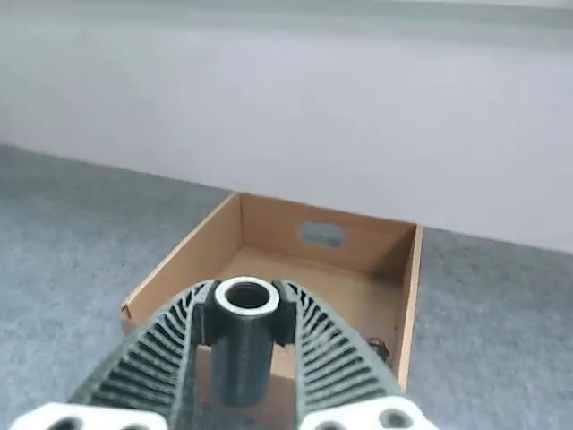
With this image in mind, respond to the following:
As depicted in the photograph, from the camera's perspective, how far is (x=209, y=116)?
1.760 feet

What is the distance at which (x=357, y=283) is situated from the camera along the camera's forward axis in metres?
0.399

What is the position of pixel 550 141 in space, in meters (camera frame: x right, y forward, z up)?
(0.256, 0.405, 0.074)

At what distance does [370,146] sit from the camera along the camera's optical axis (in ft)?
1.570

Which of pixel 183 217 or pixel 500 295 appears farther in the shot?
pixel 183 217

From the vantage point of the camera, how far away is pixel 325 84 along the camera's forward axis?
46.2 cm

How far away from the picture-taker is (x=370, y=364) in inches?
3.47

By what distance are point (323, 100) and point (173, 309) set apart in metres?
0.402

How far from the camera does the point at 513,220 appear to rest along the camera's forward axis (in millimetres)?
457

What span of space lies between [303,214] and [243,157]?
17.5cm

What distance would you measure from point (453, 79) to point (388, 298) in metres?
0.230

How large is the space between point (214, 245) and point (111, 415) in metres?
0.312

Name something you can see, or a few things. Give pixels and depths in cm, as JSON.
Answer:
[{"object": "black sleeve", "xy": [243, 352], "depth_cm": 11.2}]

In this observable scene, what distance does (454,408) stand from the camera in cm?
28.3

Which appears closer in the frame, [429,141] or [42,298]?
[42,298]

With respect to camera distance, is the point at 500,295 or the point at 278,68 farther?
the point at 278,68

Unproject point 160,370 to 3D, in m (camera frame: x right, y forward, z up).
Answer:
(-0.028, 0.086, -0.033)

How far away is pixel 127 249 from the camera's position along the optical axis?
442 millimetres
